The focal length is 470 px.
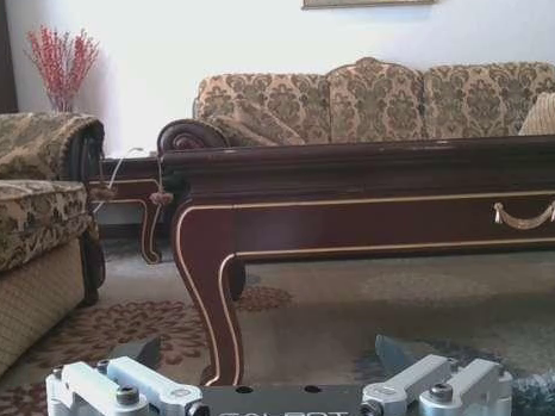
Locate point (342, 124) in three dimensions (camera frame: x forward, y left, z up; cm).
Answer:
(268.5, -35.7, 46.1)

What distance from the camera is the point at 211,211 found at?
0.873 metres

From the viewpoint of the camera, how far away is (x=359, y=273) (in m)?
1.928

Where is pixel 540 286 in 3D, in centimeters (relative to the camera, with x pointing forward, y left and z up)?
(169.2, -91.9, -27.9)

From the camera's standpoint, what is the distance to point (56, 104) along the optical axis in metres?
2.627

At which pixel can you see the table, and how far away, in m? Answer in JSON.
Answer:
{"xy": [397, 200], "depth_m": 0.898}

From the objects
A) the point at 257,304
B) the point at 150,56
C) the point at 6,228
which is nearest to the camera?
the point at 6,228

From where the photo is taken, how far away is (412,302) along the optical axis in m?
1.562

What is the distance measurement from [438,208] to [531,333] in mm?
619

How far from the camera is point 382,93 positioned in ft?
8.873

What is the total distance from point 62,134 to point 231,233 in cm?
84.2

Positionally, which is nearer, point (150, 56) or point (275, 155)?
point (275, 155)

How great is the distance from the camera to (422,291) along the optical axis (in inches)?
65.55

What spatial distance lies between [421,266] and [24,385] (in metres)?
1.558

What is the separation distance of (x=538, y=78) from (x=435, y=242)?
2284 millimetres

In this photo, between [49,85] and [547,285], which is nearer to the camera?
[547,285]

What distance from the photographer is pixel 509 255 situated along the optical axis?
216.2cm

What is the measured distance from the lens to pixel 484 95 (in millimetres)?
2701
